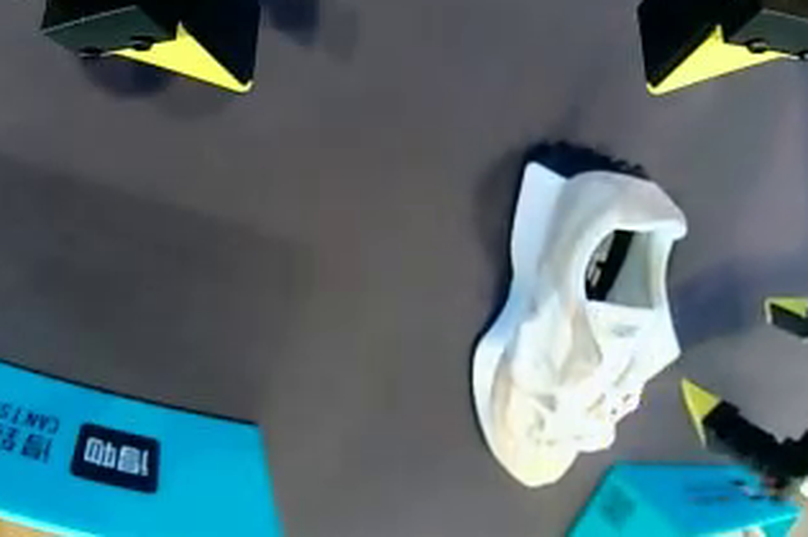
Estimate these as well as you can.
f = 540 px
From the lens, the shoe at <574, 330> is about 360 mm away.
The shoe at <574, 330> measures 142 mm across.
